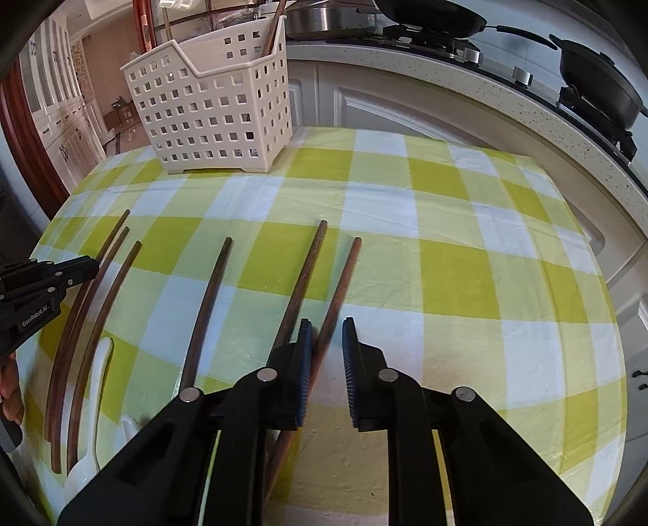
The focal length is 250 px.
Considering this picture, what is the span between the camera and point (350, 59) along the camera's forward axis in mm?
352

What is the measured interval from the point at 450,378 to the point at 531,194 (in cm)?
24.4

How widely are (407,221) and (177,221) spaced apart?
191mm

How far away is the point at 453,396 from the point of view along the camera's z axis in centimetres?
6.5

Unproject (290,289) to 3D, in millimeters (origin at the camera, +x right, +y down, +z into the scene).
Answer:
(-21, 13, 148)

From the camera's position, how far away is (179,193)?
21.3 centimetres

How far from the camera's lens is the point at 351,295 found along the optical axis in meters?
0.145

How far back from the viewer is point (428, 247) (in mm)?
164

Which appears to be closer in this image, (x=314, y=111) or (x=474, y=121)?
(x=474, y=121)

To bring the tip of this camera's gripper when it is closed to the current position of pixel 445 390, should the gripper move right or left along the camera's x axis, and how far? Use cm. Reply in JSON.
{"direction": "right", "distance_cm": 6.2}

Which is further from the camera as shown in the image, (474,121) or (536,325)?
(474,121)

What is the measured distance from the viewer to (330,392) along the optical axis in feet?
0.372

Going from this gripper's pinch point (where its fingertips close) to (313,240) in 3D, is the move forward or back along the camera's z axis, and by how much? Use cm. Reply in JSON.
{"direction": "forward", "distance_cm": 3.9}

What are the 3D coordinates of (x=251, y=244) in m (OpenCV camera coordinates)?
(-0.052, -0.016, 0.169)

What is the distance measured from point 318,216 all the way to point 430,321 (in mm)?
107

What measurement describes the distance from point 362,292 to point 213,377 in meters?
0.099

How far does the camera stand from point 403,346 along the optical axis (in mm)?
126

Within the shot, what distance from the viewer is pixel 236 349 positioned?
0.416 feet

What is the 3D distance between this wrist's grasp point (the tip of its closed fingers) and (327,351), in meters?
0.008

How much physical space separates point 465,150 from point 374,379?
297 mm

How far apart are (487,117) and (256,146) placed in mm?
336

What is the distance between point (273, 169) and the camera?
22.2 centimetres

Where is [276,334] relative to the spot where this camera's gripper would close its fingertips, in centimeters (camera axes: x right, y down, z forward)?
(-2.8, 0.0, 0.2)

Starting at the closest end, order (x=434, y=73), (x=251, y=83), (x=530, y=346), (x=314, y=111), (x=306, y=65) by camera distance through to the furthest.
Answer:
(x=530, y=346) → (x=251, y=83) → (x=434, y=73) → (x=306, y=65) → (x=314, y=111)

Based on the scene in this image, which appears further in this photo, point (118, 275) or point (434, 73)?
point (434, 73)

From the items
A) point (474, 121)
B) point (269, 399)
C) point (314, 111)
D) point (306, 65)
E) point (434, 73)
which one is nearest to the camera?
point (269, 399)

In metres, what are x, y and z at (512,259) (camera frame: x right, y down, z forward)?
(0.146, -0.006, 0.156)
